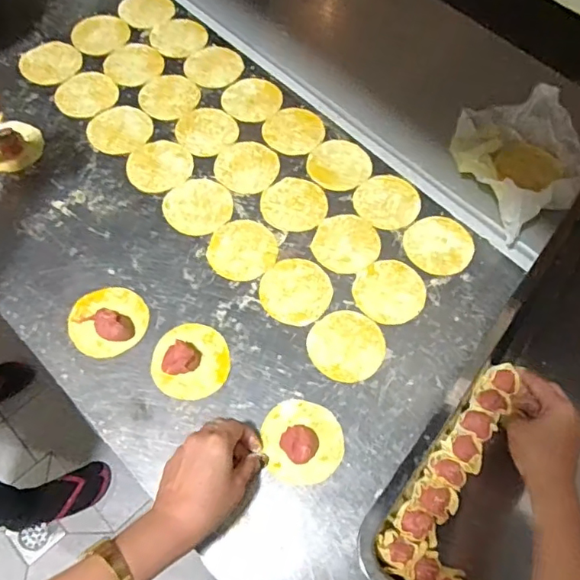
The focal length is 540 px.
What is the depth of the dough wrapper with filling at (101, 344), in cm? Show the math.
Edge pixels: (66, 323), (149, 323)
Real span ~ 9.1 cm
Apparent span = 149 - 66 = 83 px
Distance from the camera = focal length * real span / apparent span = 540 * 9.1 / 83 = 59.2 cm
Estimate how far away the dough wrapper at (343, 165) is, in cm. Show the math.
Edge pixels: (305, 166), (372, 166)
Real span ~ 9.0 cm
Apparent span = 372 - 305 = 67 px
Distance from the camera = focal length * real span / apparent span = 540 * 9.0 / 67 = 72.5 cm
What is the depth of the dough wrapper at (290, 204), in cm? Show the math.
Edge pixels: (259, 204), (328, 204)
Real span ~ 8.8 cm
Apparent span = 328 - 259 = 69 px
Distance from the camera = focal length * real span / apparent span = 540 * 8.8 / 69 = 68.9 cm
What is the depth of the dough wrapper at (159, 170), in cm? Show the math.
Edge pixels: (125, 167), (193, 167)
Real span ~ 8.9 cm
Apparent span = 193 - 125 = 68 px
Distance from the camera = focal length * real span / apparent span = 540 * 8.9 / 68 = 70.7 cm
